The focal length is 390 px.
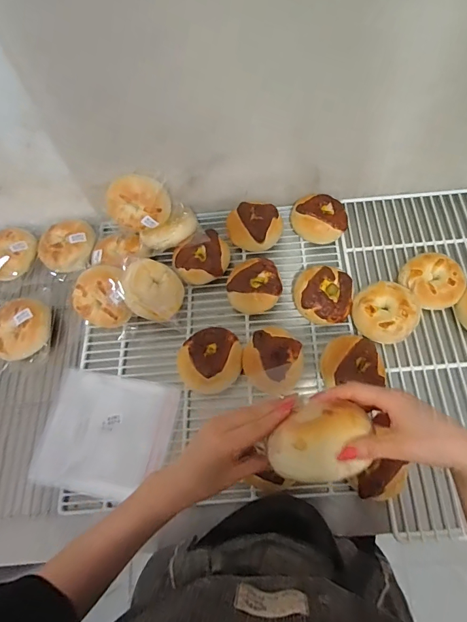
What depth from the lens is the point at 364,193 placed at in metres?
0.760

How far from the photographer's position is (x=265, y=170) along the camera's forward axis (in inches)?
26.39

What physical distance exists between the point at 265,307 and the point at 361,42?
0.431 metres

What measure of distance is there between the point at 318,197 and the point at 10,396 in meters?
0.658

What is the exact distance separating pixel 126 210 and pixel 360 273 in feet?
1.468

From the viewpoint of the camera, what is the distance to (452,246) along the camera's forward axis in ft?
2.374

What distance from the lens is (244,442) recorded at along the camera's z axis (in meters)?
0.389

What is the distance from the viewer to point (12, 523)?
2.199 ft

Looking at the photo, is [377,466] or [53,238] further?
[53,238]

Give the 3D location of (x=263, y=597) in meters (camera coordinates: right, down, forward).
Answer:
(0.029, 0.240, 0.365)

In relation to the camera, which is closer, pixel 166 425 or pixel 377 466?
pixel 377 466

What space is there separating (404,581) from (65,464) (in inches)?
37.86

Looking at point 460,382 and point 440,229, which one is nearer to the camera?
point 460,382

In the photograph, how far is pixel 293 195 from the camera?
0.762m

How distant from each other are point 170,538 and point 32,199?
25.17 inches

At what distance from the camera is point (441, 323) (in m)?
0.682

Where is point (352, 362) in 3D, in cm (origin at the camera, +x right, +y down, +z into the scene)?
(19.5, 7.9, 63.2)

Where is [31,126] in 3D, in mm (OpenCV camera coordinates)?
(-297, -278, 577)

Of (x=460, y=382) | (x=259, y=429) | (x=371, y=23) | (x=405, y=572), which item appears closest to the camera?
(x=259, y=429)

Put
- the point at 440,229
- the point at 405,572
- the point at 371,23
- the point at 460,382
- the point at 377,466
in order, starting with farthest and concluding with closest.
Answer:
the point at 405,572 → the point at 440,229 → the point at 460,382 → the point at 377,466 → the point at 371,23

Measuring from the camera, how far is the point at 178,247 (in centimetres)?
73.9

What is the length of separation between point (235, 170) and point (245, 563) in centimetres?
56.3

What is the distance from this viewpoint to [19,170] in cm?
69.1
